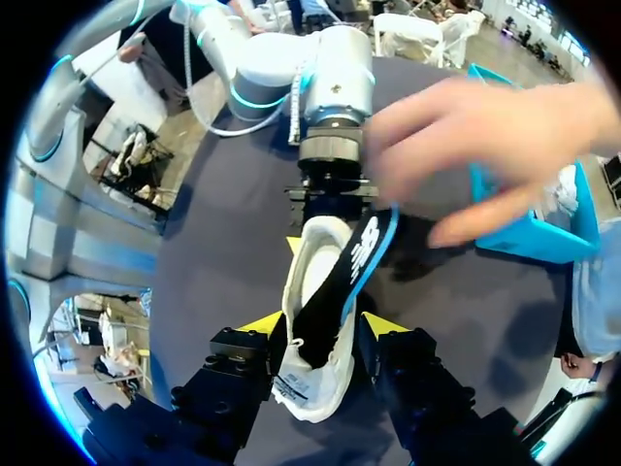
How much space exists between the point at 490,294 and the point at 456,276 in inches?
3.24

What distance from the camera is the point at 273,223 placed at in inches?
13.32

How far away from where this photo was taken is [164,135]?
1.773 m

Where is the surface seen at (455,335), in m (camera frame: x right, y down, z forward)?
(0.208, 0.153, 0.247)

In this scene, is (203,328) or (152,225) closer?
(203,328)

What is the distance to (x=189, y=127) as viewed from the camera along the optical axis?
1668mm

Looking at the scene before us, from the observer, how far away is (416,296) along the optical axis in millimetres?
275

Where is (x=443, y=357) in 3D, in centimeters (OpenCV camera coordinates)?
(18.9, 18.8, 24.2)

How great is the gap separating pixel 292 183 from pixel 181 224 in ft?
0.887

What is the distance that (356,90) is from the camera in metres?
0.211

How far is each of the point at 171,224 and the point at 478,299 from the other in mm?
641

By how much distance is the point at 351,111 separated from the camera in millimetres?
219

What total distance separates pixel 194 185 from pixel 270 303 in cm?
32.7

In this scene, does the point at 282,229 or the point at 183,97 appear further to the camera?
the point at 183,97

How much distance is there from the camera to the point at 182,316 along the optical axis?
321 millimetres

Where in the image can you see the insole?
[349, 277]

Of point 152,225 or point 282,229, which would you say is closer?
point 282,229

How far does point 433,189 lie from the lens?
0.312 metres
